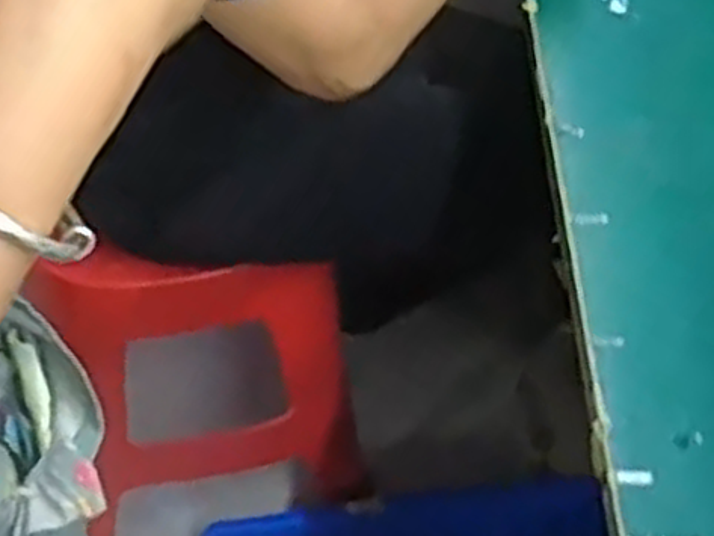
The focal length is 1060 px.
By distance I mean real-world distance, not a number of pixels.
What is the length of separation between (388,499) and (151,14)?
1.06m

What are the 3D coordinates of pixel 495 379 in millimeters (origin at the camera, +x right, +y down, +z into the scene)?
(186, 150, 1410)

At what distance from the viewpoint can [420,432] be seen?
132.7 centimetres

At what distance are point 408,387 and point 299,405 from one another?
32.9 centimetres

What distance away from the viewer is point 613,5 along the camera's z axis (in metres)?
0.74

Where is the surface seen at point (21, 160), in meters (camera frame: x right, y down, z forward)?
(-0.074, -0.023, 0.238)

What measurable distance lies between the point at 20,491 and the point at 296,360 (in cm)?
58.8

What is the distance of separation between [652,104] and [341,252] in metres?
0.34

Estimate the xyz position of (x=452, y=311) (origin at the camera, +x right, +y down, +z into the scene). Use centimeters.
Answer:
(13.4, 6.2, 148.8)

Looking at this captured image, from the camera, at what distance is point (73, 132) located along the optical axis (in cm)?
24.7

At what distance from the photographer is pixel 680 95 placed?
691mm

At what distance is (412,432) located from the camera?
4.347ft

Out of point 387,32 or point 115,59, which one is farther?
point 387,32

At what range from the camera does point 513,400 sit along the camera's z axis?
1.39 m

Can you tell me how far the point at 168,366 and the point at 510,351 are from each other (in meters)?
0.47

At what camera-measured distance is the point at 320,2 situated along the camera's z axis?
637mm

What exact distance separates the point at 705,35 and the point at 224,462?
2.024 ft

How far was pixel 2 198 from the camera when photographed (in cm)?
23.6

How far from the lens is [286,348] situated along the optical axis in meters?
1.02
